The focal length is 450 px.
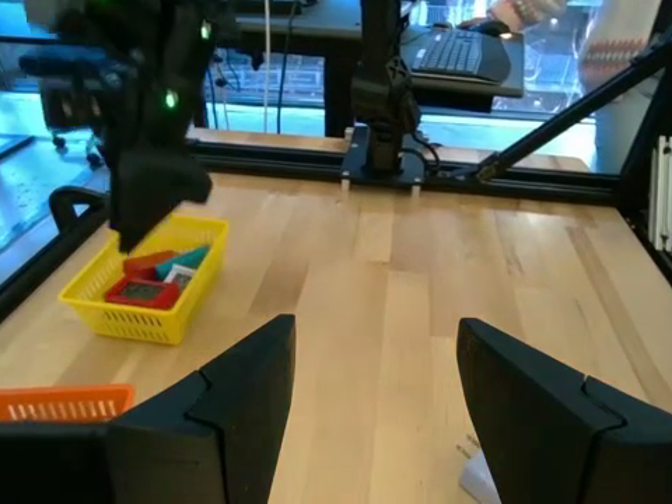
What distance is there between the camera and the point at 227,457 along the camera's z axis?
6.0 cm

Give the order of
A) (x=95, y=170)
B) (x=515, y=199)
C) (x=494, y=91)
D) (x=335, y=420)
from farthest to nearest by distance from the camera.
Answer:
1. (x=95, y=170)
2. (x=494, y=91)
3. (x=515, y=199)
4. (x=335, y=420)

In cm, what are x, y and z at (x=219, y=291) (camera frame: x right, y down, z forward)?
(-12.9, 4.4, 49.9)

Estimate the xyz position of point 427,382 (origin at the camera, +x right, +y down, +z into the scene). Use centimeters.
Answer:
(8.2, 11.8, 40.6)

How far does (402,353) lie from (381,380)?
0.039m

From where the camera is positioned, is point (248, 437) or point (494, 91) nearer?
point (248, 437)

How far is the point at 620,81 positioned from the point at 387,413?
1.696 feet

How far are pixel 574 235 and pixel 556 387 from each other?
0.610 m

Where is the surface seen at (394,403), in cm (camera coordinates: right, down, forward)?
(5.0, 13.0, 38.7)

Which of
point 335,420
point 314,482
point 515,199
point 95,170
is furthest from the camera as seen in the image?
point 95,170

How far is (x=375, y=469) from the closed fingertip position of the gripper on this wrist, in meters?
0.272

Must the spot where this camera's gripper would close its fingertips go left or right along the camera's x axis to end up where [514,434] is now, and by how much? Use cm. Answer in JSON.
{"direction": "right", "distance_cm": 2.2}

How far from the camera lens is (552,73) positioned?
2875 millimetres

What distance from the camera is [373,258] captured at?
55.4cm

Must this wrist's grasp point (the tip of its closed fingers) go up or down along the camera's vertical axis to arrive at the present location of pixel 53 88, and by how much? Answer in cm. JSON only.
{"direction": "up", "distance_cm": 13.6}

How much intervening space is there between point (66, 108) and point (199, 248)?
8.58 inches

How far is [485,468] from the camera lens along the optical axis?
31.6 cm

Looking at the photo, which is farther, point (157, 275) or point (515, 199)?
point (515, 199)

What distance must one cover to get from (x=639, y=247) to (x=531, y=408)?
634 mm

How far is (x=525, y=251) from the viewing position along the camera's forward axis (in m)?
0.577

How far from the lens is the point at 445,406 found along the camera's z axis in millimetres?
386

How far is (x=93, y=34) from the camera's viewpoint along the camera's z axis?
300 mm

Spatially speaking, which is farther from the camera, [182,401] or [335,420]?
[335,420]

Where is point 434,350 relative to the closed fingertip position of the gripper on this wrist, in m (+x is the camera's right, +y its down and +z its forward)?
(0.086, 0.075, 0.328)

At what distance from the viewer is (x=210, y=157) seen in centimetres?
74.9

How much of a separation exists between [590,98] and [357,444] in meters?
0.532

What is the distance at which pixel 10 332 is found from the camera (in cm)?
43.9
